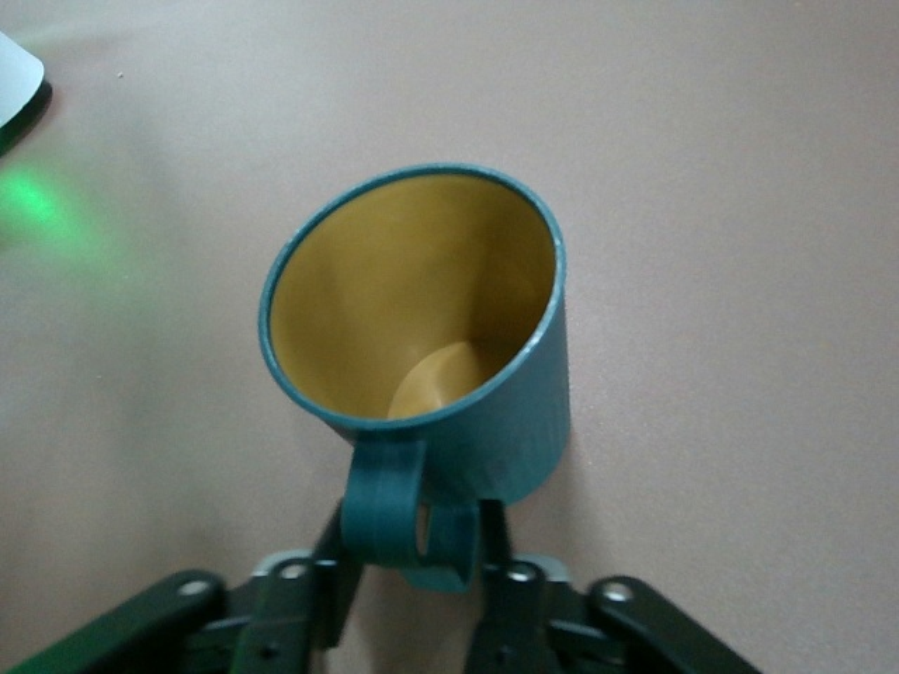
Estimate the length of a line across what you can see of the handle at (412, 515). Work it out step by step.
Physical size: about 2.8 cm
Opposite edges: (401, 568), (426, 450)
Size in the image = sqrt((426 - 401)^2 + (568 - 450)^2) = 121 px
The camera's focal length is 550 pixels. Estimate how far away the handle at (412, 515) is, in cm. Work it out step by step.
Depth = focal length * physical size / size in the image = 550 * 2.8 / 121 = 12.7 cm
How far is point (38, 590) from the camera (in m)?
0.225
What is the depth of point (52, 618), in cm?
21.8
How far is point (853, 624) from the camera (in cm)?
16.2
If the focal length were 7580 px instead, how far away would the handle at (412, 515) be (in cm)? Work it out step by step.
Depth = focal length * physical size / size in the image = 7580 * 2.8 / 121 = 175.4 cm
